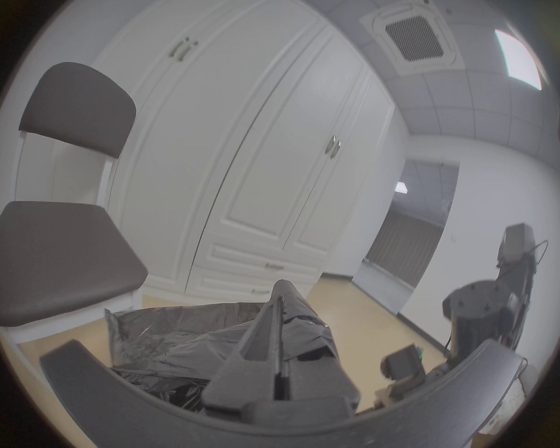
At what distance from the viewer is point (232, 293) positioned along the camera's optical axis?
74.3 cm

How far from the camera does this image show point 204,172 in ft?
1.652

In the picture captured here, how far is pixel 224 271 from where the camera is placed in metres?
0.676

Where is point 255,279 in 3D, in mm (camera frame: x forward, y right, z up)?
(773, -131, -291)

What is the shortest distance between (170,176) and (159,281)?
0.463m

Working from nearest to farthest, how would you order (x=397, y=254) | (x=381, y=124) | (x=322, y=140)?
(x=322, y=140) → (x=381, y=124) → (x=397, y=254)

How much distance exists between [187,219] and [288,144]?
51.7 centimetres

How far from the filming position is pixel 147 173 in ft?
1.350

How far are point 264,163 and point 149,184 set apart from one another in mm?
450

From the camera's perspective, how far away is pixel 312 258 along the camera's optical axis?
2.973 feet

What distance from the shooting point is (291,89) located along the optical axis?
516 millimetres

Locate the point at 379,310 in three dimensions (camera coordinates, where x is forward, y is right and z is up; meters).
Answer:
(1.626, 1.336, -1.141)

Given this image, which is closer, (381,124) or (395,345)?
(381,124)

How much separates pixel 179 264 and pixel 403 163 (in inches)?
127.48

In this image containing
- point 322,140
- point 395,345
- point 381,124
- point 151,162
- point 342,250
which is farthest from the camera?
point 342,250

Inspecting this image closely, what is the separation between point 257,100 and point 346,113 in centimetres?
50.7

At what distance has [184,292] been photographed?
2.044 ft

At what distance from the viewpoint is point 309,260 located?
899mm

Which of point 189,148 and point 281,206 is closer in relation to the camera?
point 189,148

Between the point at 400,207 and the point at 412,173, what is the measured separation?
2937 millimetres

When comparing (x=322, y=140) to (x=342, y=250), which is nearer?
(x=322, y=140)

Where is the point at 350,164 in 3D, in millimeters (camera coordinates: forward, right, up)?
(793, 412, 351)

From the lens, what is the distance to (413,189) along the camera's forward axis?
11.792 ft
